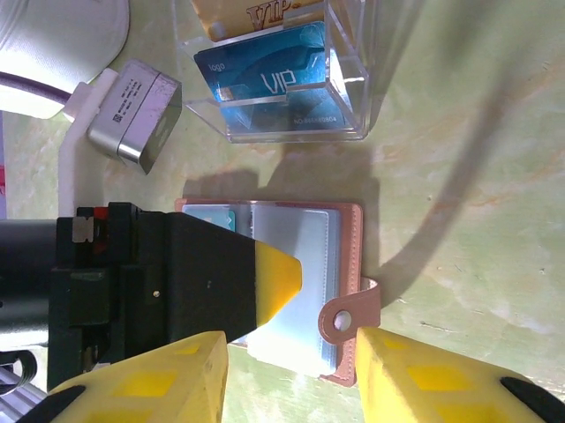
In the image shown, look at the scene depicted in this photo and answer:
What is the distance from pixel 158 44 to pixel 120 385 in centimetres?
30.3

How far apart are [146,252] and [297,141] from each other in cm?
12.1

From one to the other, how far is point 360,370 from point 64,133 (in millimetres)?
445

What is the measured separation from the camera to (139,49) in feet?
1.026

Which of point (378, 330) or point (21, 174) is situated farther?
point (21, 174)

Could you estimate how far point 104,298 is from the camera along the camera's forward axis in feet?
0.378

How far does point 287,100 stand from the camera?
0.617 ft

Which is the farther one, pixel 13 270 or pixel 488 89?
pixel 488 89

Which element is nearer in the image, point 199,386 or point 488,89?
point 199,386

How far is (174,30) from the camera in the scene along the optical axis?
0.926 feet

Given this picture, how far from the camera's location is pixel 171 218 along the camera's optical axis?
130 millimetres

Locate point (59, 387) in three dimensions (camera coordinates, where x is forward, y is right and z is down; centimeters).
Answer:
(6.4, -4.3, 3.3)

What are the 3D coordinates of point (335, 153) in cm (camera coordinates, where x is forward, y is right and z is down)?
(20.1, 3.0, -3.4)

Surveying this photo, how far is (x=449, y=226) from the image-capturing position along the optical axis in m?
0.167

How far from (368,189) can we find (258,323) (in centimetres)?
9.7

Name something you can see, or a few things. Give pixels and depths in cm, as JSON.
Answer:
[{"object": "credit cards", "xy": [274, 84], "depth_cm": 19.0}, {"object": "card holder", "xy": [309, 256], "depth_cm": 19.9}]

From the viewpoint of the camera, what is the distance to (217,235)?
5.31 inches

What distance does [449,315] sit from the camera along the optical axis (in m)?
0.167
